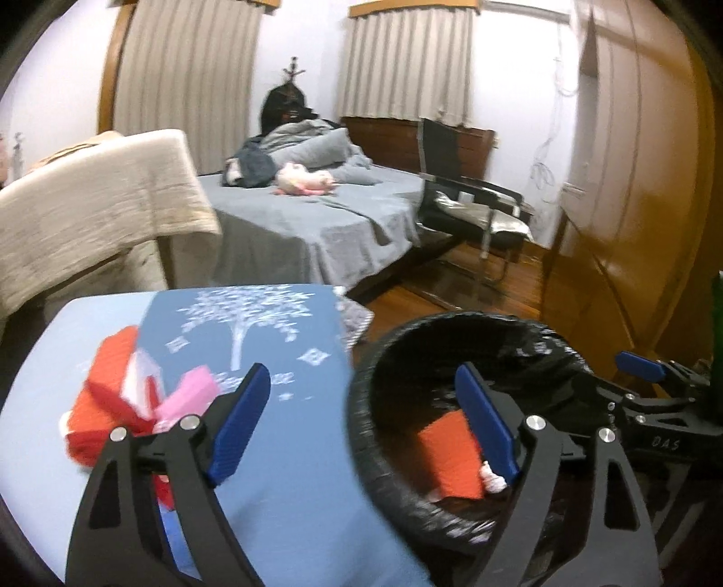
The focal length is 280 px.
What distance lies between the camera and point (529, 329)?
1.183 feet

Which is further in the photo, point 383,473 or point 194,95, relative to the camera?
point 194,95

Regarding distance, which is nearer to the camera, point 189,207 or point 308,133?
point 189,207

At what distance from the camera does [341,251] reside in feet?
3.228

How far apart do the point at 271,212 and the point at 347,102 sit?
8.333ft

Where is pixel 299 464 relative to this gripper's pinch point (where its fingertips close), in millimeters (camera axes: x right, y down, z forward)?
(-56, 112, 75)

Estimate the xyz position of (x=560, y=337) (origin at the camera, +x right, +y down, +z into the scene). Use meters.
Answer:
(0.294, 0.062, 0.337)

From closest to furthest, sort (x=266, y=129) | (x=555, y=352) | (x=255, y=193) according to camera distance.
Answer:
(x=555, y=352)
(x=255, y=193)
(x=266, y=129)

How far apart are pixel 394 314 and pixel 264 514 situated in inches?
45.50

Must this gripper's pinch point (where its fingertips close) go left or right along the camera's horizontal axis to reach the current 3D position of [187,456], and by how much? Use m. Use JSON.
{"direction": "left", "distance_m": 0.046}

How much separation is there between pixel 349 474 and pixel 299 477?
43 mm

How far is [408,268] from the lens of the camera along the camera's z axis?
159.5cm

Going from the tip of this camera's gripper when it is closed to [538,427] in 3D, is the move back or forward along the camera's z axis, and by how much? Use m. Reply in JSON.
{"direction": "back", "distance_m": 0.066}

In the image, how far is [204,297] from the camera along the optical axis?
396 mm

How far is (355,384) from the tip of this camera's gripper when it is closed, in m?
0.156

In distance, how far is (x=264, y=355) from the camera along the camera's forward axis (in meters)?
0.315

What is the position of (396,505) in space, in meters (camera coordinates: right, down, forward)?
(0.025, 0.156, 0.164)

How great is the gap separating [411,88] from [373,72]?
0.527 metres

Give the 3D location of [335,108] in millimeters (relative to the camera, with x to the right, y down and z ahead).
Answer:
(-332, -2245, 2755)

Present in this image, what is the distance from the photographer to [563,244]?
1.312 meters

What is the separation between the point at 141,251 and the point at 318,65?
2908mm

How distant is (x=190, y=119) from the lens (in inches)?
71.02

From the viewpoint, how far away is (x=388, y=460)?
20.0 centimetres

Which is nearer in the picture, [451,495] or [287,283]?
[451,495]

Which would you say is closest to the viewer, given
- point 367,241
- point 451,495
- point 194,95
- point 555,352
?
point 451,495

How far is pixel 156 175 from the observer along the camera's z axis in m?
0.480

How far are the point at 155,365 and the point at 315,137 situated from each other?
1.656 metres
